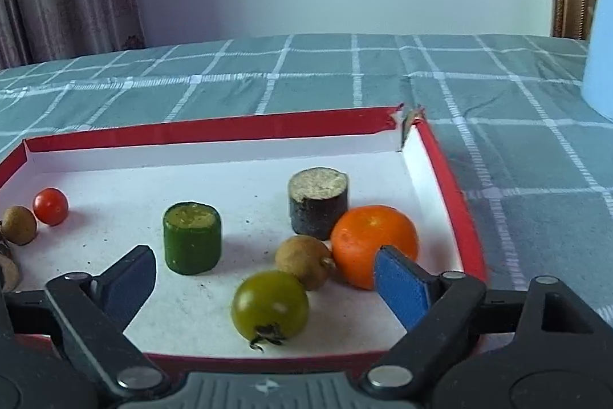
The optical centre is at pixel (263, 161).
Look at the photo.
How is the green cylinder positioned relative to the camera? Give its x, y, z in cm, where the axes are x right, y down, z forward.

(-3.7, 4.5, 21.4)

